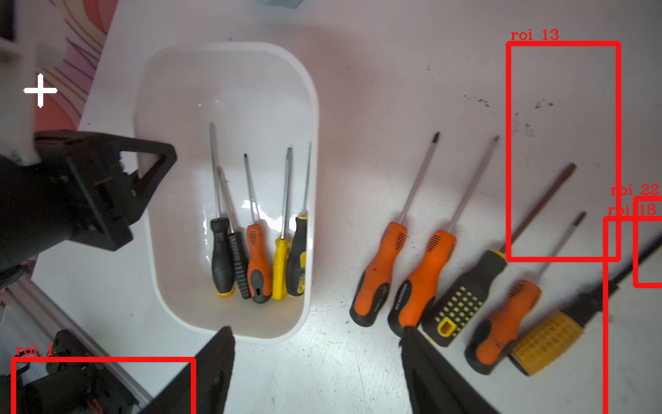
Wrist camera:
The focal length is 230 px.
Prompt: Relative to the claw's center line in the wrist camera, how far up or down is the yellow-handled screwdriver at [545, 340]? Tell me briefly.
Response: Estimate: 8.0 cm down.

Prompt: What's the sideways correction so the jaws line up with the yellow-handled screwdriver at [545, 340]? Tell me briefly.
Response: 17.3 cm to the right, roughly.

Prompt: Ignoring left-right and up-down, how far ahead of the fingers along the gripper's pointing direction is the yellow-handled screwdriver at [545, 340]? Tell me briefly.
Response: About 5.7 cm, forward only.

